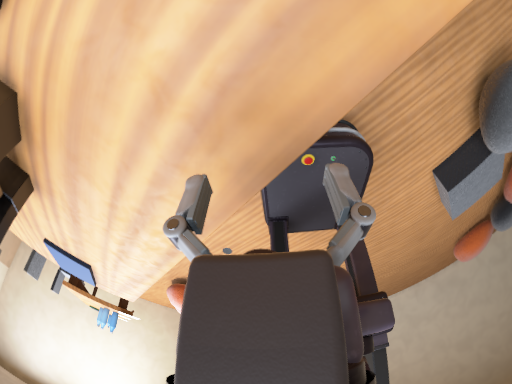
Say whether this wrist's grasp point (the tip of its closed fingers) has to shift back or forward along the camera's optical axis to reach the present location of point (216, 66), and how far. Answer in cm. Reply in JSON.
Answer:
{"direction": "back", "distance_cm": 2.1}

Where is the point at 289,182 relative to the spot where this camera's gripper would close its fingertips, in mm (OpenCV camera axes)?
(127, -29, 669)

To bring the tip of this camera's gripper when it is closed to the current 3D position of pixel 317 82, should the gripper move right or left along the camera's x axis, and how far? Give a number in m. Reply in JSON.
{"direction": "right", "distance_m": 0.031}

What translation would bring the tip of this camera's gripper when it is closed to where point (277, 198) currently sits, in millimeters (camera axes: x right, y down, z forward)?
(86, 37, 735)

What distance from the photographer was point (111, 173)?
156 millimetres

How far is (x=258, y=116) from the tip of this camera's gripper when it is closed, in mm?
40

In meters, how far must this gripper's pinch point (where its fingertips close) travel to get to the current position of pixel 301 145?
0.04

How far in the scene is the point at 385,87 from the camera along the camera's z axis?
2.327ft

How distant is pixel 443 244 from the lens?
186.5 centimetres

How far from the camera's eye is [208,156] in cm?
14.5

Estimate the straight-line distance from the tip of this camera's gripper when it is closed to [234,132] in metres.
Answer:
0.04

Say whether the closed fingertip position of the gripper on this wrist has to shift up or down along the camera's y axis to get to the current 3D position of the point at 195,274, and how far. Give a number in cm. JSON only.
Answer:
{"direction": "down", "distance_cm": 2.6}

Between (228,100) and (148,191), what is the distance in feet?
0.39

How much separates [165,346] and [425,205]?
5579 millimetres

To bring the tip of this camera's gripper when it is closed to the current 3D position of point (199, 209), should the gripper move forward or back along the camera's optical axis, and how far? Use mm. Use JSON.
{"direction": "back", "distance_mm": 18}

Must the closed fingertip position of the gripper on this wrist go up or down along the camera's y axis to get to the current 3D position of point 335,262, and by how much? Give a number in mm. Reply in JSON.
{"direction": "down", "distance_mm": 37}

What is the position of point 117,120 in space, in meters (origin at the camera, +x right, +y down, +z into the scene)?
(-0.105, -0.054, 0.119)

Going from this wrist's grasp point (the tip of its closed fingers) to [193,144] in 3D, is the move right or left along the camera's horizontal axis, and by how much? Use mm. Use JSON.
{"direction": "left", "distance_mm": 51}

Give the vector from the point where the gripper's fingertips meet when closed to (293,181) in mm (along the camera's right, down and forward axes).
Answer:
(143, -33, 664)

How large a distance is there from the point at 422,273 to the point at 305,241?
3.17m
